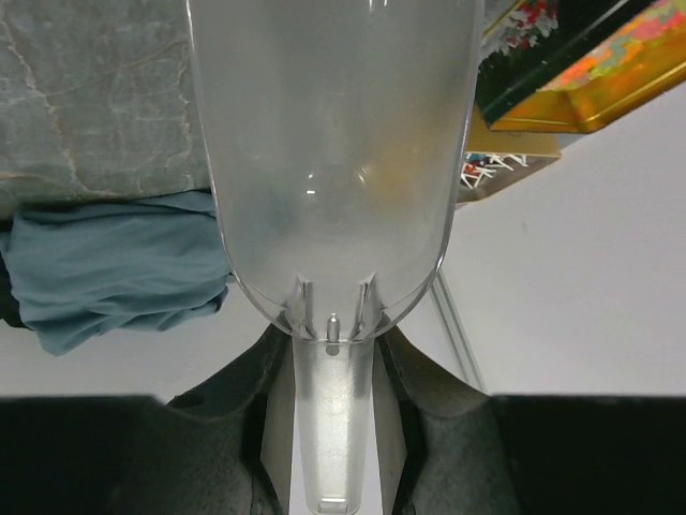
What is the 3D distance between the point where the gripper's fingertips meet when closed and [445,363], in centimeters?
70.8

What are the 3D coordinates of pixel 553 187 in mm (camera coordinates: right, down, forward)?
(330, -111, 646)

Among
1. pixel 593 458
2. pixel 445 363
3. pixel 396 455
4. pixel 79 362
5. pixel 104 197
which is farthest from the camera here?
pixel 445 363

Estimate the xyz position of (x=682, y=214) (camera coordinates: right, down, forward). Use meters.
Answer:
(0.432, -0.056, 0.525)

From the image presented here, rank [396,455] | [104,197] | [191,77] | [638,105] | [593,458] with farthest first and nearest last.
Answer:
[638,105] > [104,197] > [191,77] > [396,455] > [593,458]

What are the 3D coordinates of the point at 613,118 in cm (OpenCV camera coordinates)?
(24.3, -12.5, 36.9)

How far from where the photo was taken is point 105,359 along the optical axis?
53.0 cm

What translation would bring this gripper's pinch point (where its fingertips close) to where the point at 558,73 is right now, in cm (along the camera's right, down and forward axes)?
(12.9, -12.9, 9.3)

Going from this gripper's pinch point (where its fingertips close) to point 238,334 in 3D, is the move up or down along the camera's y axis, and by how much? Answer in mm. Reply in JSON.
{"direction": "down", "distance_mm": 91}

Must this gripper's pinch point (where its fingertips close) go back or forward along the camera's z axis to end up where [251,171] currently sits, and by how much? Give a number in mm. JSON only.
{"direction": "back", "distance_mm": 34}

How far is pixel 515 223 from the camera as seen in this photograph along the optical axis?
2.325ft

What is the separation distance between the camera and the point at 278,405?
0.084 meters

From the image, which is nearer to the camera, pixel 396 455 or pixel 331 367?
pixel 396 455

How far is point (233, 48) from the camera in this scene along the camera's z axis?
104 mm

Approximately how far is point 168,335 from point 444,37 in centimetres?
55.8

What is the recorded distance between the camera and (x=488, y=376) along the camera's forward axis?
811mm

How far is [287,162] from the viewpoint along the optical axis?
113 mm

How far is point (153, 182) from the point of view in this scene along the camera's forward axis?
12.68 inches

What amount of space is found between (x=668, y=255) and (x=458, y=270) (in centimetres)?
34.4

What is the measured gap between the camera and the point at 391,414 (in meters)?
0.078

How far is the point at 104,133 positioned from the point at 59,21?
83 millimetres

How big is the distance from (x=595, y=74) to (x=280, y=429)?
1.362 feet

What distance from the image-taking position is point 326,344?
110mm

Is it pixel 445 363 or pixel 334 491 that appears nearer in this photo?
pixel 334 491

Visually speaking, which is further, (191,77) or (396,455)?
(191,77)

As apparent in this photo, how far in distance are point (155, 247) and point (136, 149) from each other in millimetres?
107

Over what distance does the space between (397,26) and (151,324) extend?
1.637ft
